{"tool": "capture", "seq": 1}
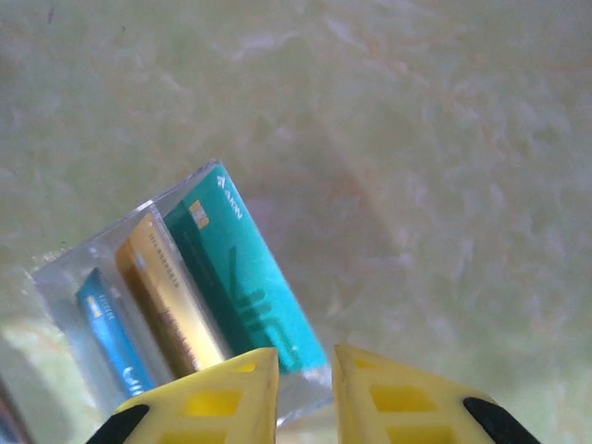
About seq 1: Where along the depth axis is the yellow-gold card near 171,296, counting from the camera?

Approx. 152 mm.

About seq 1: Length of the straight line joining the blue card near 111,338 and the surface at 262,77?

Approx. 159 mm.

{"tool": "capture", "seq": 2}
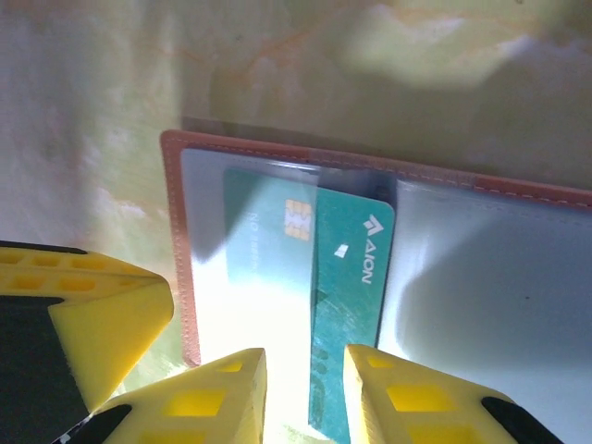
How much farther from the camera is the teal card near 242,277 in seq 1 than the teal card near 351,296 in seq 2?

49 mm.

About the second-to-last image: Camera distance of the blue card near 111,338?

Approx. 169 mm.

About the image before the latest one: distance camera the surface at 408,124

Approx. 204 mm.

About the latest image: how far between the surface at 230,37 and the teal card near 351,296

Approx. 83 mm.

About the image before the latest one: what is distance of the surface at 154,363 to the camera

Approx. 155 mm.

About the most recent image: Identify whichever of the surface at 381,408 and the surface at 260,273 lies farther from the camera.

The surface at 260,273.

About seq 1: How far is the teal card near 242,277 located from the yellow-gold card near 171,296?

Approx. 33 mm.

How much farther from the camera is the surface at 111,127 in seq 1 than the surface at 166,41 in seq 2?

88 mm.

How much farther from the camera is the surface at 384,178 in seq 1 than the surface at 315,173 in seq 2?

109 mm.

